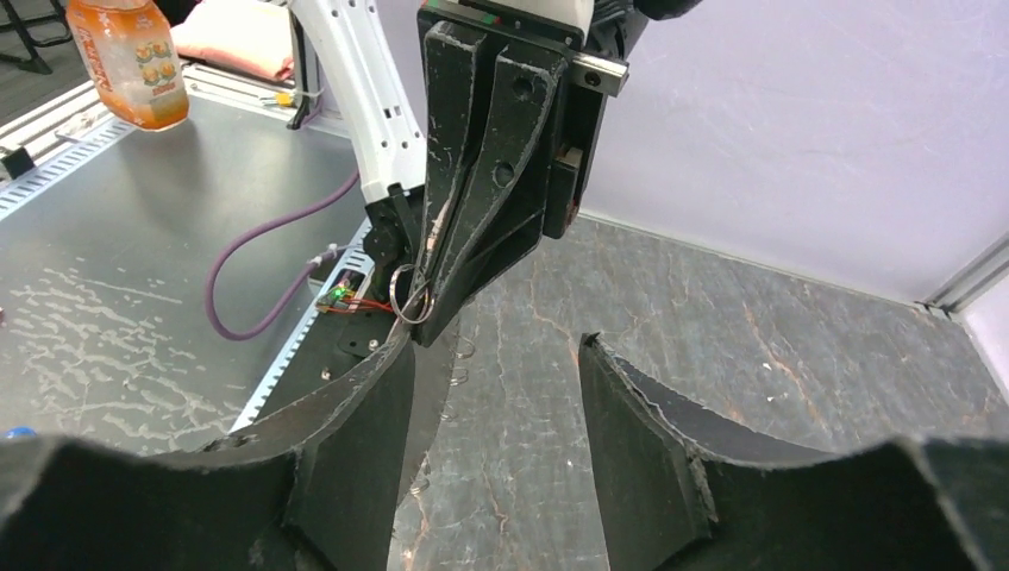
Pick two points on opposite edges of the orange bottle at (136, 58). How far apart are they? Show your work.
Physical span: about 10.5 cm
Edge pixels: (88, 73), (174, 48)
Apparent span = sqrt((174 - 88)^2 + (73 - 48)^2) = 90 px
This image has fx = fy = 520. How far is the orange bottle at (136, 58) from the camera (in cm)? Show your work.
Distance = focal length * physical span / apparent span = 520 * 10.5 / 90 = 60.7 cm
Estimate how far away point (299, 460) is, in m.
0.066
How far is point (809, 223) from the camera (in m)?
0.752
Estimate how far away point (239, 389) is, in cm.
45.6
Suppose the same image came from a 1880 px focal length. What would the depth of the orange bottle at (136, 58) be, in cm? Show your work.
Distance = focal length * physical span / apparent span = 1880 * 10.5 / 90 = 219.3 cm
